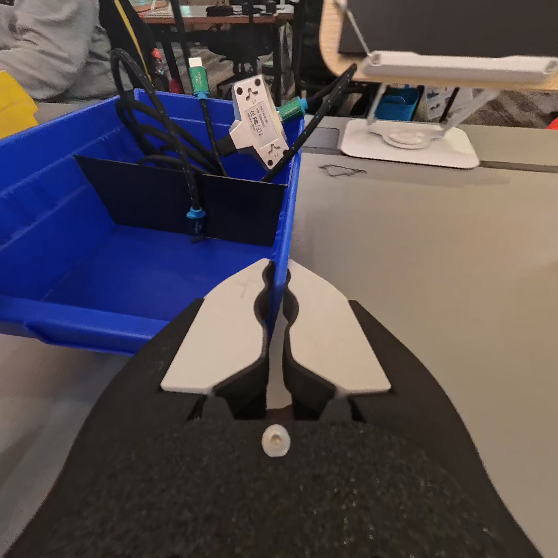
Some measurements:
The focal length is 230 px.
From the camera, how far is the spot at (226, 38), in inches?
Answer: About 73.9 inches
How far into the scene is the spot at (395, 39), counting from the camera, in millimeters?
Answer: About 286 millimeters
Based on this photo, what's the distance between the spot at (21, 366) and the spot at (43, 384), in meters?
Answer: About 0.032 meters
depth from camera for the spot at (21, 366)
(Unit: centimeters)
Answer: About 20.4 centimeters
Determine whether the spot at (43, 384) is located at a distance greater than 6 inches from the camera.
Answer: Yes
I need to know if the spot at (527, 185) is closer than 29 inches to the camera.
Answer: Yes
